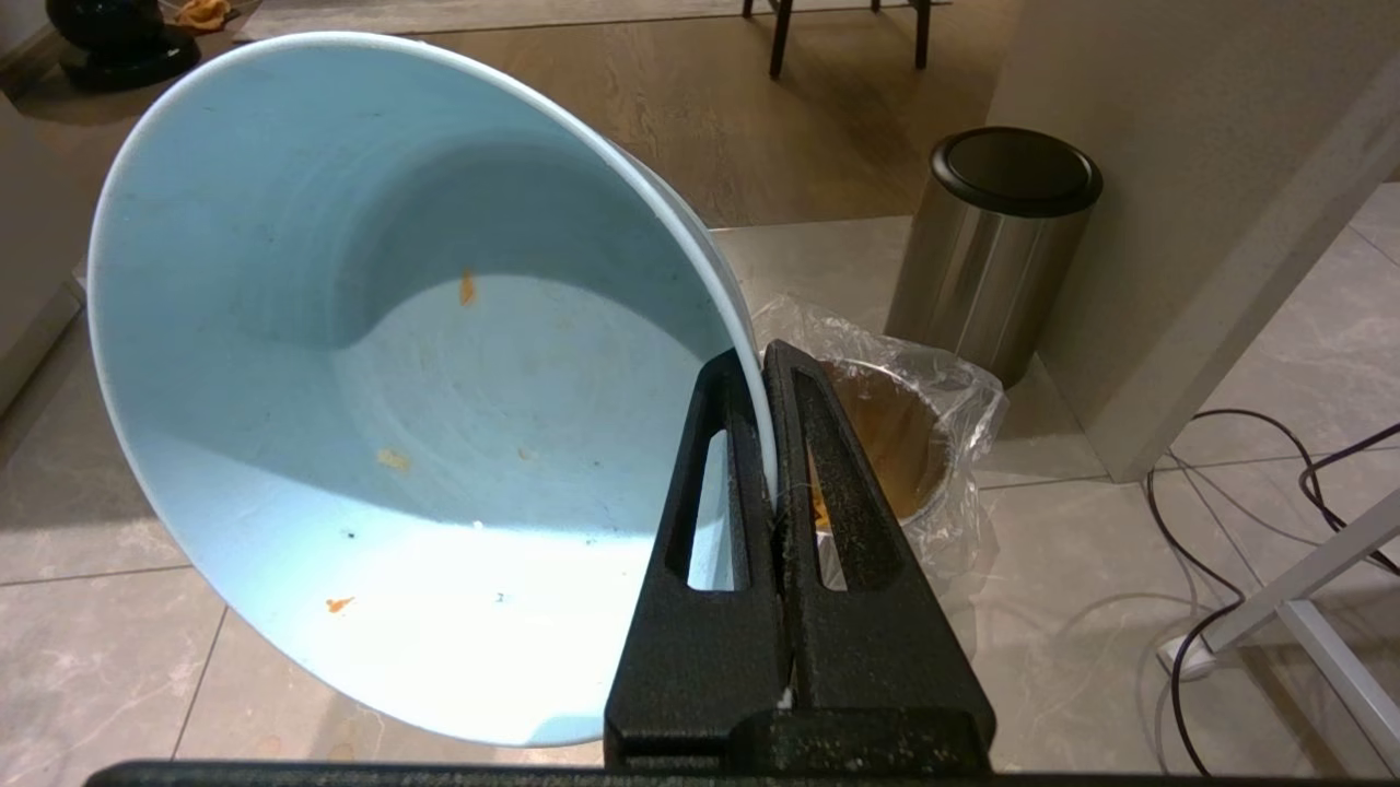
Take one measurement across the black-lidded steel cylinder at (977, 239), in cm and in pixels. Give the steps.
Physical size ≈ 19.6 cm
Endpoints: (917, 214), (1063, 275)
Size in pixels = √((1063 - 917)² + (275 - 214)²) = 158 px
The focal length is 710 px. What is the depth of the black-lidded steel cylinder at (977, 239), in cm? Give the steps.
Depth = focal length × physical size / size in pixels = 710 × 19.6 / 158 = 88.1 cm
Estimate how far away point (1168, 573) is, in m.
0.833
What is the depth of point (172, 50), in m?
1.764
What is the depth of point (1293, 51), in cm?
62.1
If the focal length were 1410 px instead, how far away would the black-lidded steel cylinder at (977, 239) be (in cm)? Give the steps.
Depth = focal length × physical size / size in pixels = 1410 × 19.6 / 158 = 174.9 cm
